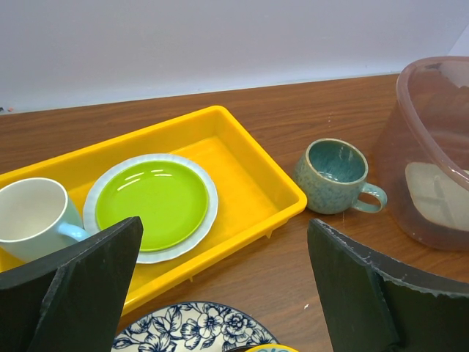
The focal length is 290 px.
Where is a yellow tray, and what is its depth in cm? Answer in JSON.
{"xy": [259, 197], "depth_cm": 46.5}
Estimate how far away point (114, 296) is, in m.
0.115
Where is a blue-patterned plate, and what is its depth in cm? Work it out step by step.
Position in the image: (207, 326)
Edge pixels: (128, 326), (263, 326)
Apparent size = 263 − 128 = 135 px
Real size ≈ 13.5 cm
Distance = focal length × real size / apparent size = 290 × 13.5 / 135 = 29.0 cm
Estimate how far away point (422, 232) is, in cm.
43.1
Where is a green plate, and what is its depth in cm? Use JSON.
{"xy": [162, 192], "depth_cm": 42.7}
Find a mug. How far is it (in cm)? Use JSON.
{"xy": [331, 171], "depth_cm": 48.6}
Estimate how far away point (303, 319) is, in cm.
35.7
